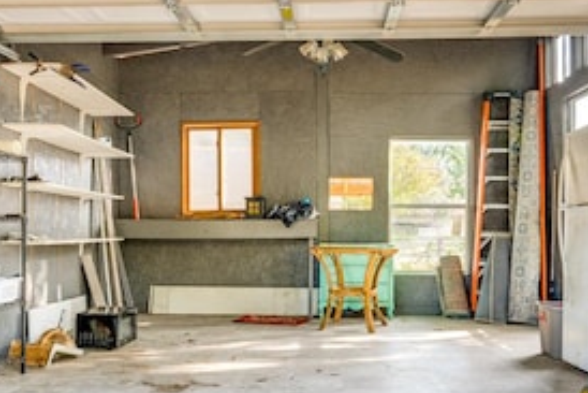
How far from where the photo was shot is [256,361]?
4693mm

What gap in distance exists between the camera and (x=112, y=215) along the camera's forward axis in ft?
24.5

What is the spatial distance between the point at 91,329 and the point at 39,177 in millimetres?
1372

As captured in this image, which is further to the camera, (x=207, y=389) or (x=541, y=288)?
(x=541, y=288)

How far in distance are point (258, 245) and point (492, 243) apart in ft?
9.22

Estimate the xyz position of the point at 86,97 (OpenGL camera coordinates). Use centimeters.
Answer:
(-188, 89, -591)

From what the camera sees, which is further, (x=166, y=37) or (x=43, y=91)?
(x=43, y=91)

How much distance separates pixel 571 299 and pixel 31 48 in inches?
198

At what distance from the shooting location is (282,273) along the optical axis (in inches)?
301

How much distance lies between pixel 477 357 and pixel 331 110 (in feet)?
12.8

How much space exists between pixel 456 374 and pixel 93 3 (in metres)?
3.31

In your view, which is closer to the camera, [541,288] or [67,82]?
[67,82]

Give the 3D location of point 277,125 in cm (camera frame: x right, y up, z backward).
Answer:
(-18, 86, -781)

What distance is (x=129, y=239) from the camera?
24.8 ft

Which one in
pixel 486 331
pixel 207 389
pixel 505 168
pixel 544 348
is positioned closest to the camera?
pixel 207 389

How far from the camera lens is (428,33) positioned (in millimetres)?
4192

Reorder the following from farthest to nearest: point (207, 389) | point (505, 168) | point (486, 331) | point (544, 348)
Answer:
point (505, 168) > point (486, 331) > point (544, 348) > point (207, 389)

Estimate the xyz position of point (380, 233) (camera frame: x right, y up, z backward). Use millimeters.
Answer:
(1088, -466, -7602)

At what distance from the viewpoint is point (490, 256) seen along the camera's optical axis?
7044mm

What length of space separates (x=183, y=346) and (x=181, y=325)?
4.32 feet

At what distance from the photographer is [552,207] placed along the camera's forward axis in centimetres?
689

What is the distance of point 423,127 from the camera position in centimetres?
763

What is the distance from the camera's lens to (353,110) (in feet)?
25.4
